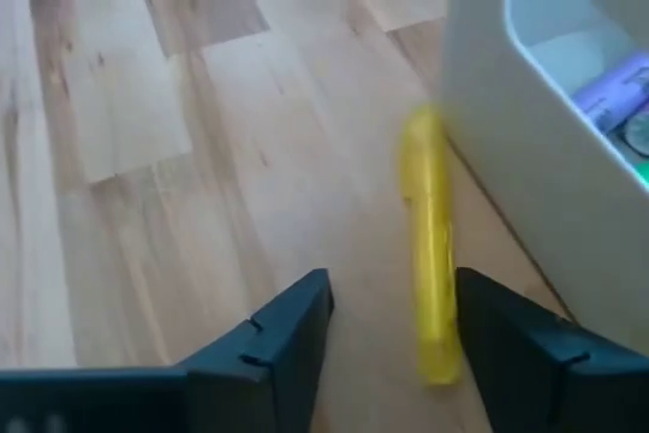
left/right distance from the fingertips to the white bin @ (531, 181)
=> Right 34 mm.
